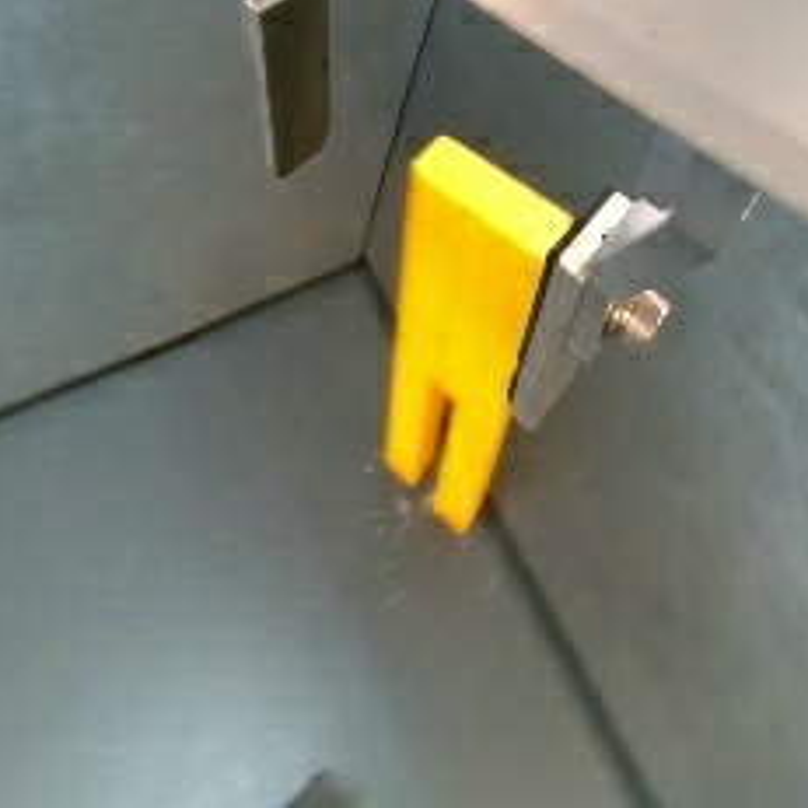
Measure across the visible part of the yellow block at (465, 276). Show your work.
Physical size ≈ 15.0 cm
Opposite edges: (402, 478), (500, 168)
Size in pixels = √((500 - 402)² + (478 - 168)²) = 325 px
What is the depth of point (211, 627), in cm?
26.1
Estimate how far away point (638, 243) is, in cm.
9.6
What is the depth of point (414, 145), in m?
0.36
